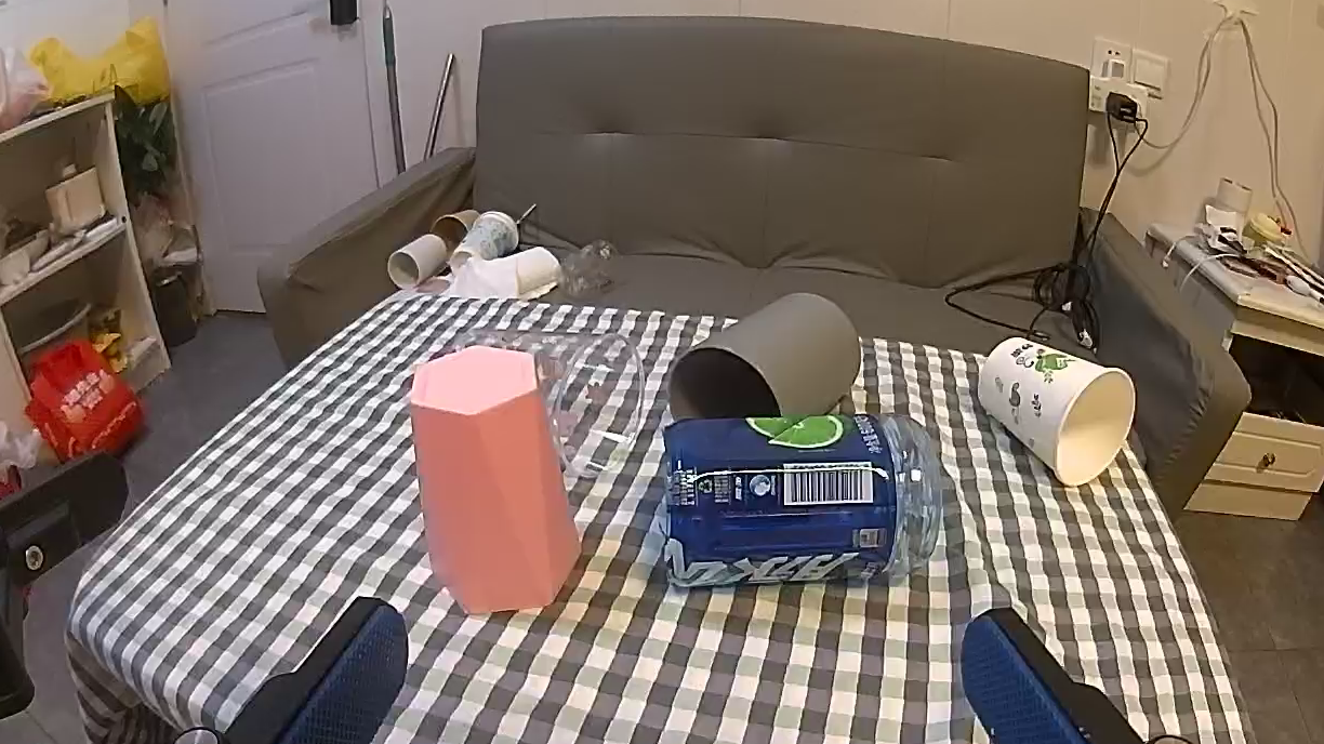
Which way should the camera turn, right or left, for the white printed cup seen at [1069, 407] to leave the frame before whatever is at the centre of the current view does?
left
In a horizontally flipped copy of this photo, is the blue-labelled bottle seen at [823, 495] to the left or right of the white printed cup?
right
